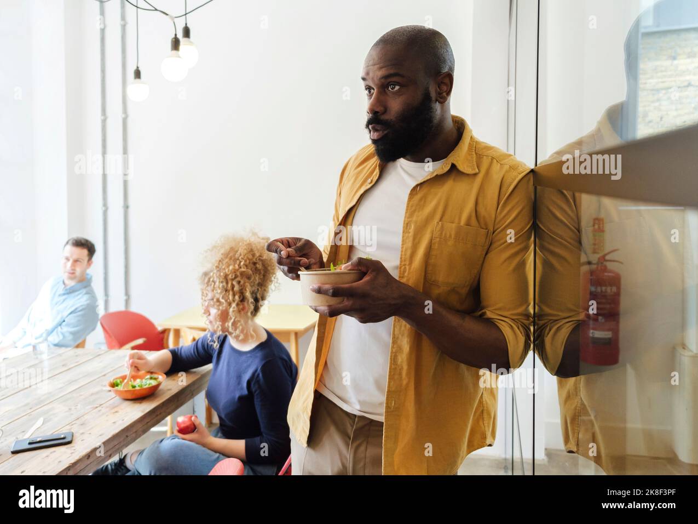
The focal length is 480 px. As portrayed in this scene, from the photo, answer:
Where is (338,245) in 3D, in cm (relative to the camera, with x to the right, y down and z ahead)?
(-2, -4, 112)

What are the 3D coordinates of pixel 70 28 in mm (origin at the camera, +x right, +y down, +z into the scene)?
(-2106, -1760, 3615)

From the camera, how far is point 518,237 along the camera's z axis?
0.95 metres

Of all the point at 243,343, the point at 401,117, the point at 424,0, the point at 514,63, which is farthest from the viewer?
the point at 424,0

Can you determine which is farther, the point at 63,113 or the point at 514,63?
the point at 63,113

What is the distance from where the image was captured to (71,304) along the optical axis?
9.53 feet

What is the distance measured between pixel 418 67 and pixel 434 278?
429 mm

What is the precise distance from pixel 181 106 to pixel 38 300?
169cm

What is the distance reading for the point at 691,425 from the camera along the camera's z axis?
34cm

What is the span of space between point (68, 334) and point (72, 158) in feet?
5.10

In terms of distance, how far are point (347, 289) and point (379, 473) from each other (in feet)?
1.45

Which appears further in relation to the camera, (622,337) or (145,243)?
(145,243)

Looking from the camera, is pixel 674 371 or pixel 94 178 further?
pixel 94 178

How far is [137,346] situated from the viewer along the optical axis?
2792mm

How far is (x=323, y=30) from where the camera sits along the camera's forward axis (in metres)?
3.39

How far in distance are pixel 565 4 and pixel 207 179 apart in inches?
125

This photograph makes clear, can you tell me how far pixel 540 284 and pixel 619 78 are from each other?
2.03 ft

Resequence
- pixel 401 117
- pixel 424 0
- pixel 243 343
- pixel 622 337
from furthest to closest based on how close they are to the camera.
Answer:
1. pixel 424 0
2. pixel 243 343
3. pixel 401 117
4. pixel 622 337

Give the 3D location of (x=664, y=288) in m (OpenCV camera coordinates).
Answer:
(0.25, 0.02, 0.39)

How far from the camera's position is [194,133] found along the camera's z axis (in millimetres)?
3614

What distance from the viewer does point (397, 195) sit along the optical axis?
107cm

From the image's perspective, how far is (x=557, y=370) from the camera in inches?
32.5

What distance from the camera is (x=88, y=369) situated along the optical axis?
187 centimetres
